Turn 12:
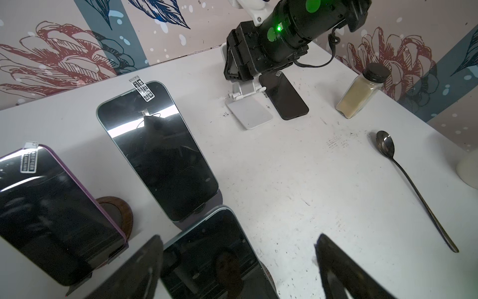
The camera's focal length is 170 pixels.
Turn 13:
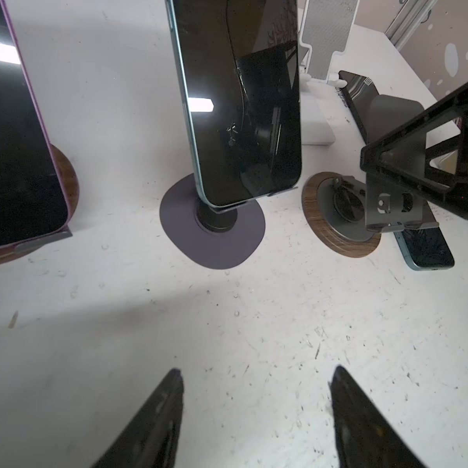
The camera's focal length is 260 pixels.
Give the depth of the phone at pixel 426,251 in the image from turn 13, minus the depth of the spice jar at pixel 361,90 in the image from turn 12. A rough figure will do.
-2 in
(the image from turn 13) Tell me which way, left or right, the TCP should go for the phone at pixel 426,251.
right
